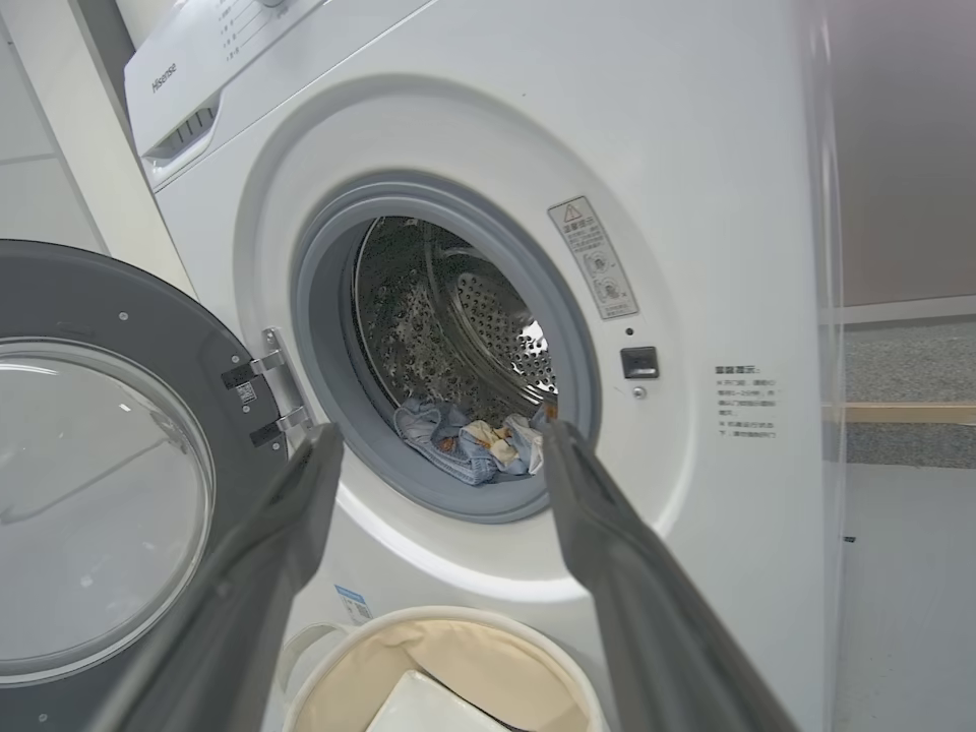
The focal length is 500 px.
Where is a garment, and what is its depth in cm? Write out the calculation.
Pixel: (430, 420)
Endpoints: (430, 462), (465, 416)
Apparent size = sqrt((465 - 430)^2 + (462 - 416)^2) = 58 px
Physical size: about 6.8 cm
Distance from the camera = focal length * physical size / apparent size = 500 * 6.8 / 58 = 58.6 cm
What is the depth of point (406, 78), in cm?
33.2
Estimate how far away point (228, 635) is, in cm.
6.3
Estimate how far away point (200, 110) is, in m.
0.497
